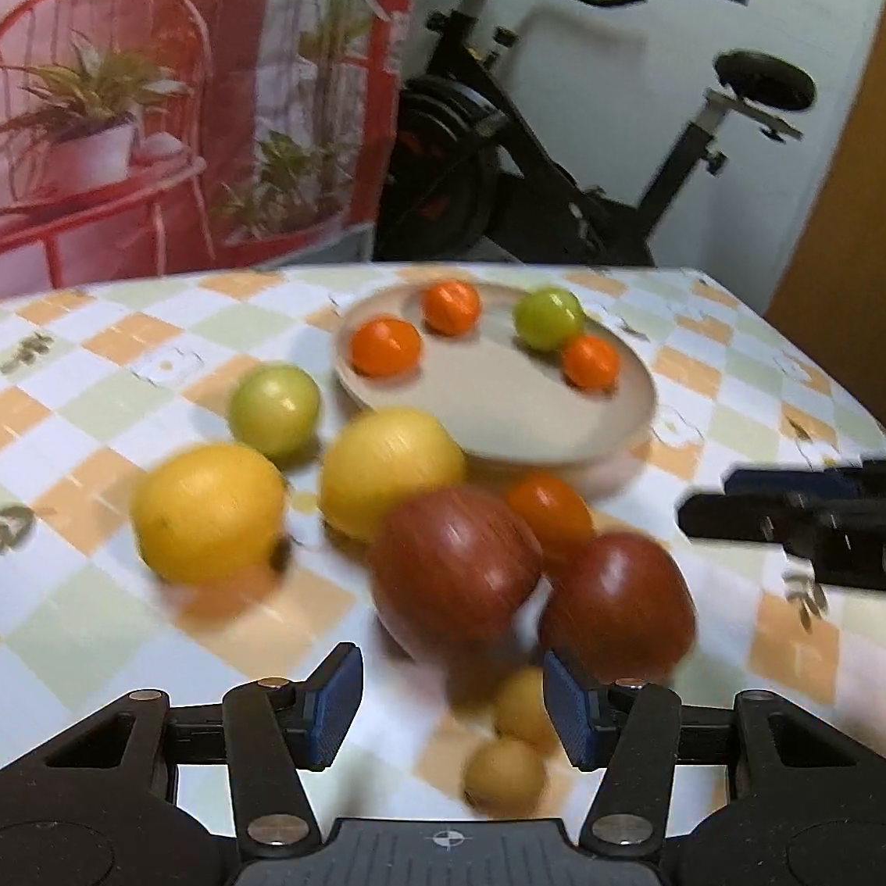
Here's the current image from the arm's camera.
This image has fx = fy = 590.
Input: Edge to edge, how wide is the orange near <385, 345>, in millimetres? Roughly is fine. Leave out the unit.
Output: 42
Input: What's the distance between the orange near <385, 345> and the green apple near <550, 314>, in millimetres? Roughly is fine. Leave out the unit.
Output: 113
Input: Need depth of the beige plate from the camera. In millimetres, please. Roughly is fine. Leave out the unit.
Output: 341
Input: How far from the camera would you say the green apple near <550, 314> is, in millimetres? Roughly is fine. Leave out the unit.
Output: 359
